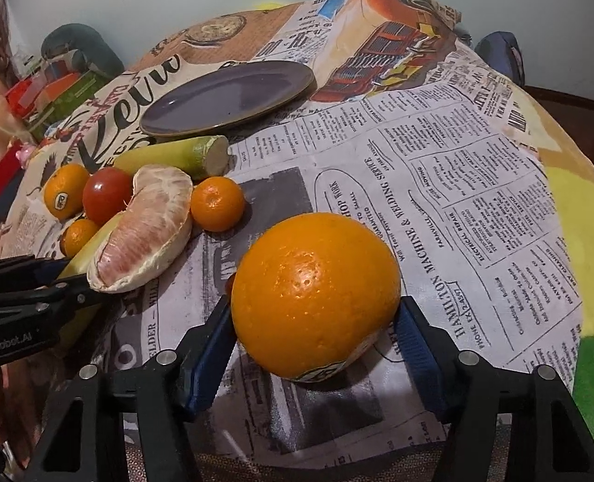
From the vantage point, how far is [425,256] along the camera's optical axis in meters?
0.14

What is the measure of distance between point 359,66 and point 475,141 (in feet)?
0.55

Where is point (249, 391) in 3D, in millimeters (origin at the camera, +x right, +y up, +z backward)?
(-22, -67, -114)

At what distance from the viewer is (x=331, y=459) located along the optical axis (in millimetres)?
93

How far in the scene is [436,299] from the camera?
12.0cm

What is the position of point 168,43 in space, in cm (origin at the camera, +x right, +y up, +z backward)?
(-28.1, 41.4, -45.6)

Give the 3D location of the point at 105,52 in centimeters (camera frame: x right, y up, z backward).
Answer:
(-105.3, 98.4, -101.7)

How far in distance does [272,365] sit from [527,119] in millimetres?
281

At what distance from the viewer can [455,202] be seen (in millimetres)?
150

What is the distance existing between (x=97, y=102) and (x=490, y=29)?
1.57m

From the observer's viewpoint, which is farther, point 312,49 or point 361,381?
point 312,49

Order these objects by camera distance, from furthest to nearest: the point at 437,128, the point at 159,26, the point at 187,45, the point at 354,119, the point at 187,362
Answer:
the point at 159,26 → the point at 187,45 → the point at 354,119 → the point at 437,128 → the point at 187,362

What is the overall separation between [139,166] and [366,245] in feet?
0.64

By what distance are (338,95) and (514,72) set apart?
48.06 inches

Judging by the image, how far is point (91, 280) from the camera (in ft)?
0.41

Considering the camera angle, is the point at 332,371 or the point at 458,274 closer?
the point at 332,371

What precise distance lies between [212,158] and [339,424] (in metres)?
0.18

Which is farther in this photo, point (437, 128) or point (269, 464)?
point (437, 128)

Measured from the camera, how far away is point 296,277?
8.7 centimetres

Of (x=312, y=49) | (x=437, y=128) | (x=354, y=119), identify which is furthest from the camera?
(x=312, y=49)

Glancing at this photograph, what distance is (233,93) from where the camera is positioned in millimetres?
289

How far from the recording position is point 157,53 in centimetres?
45.4

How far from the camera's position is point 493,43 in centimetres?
80.2
